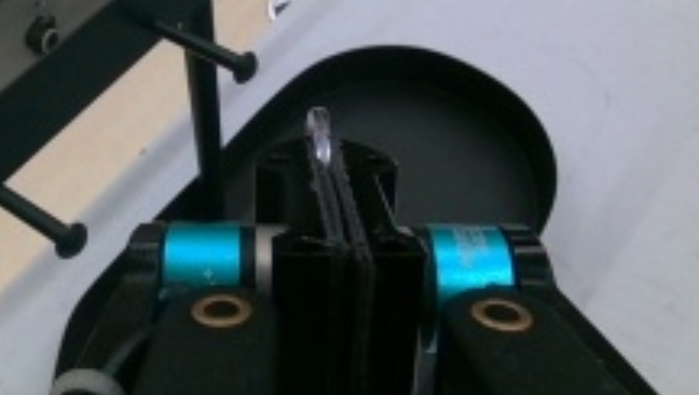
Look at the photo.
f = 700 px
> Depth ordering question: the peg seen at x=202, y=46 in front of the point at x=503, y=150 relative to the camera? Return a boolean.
true
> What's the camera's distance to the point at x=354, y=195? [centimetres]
9.8 cm
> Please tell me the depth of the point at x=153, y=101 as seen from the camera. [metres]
0.410 m
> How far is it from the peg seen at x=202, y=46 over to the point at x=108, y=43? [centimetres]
2.8 cm
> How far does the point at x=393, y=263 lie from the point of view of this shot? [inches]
3.3 in
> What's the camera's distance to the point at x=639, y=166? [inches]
16.0 in
